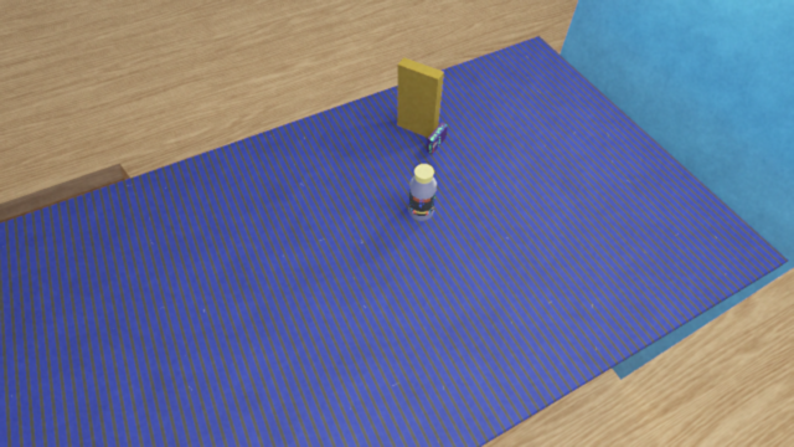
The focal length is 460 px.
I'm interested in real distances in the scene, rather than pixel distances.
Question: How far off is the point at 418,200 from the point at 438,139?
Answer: Approx. 0.182 meters.

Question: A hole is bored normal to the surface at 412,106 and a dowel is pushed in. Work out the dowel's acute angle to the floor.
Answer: Approx. 0 degrees.

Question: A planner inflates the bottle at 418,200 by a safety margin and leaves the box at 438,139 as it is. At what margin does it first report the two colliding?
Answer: Approx. 0.115 meters.

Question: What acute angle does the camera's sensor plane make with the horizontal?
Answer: Approx. 33 degrees.

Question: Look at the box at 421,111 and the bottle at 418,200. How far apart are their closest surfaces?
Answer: Approx. 0.155 meters.

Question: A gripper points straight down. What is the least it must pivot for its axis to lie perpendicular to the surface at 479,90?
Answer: Approx. 0 degrees.

